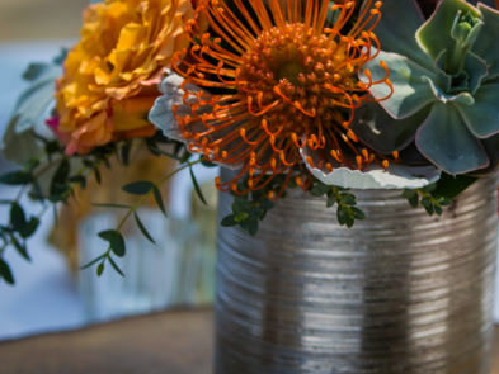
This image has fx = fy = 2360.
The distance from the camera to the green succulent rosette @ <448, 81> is 1.00 m.
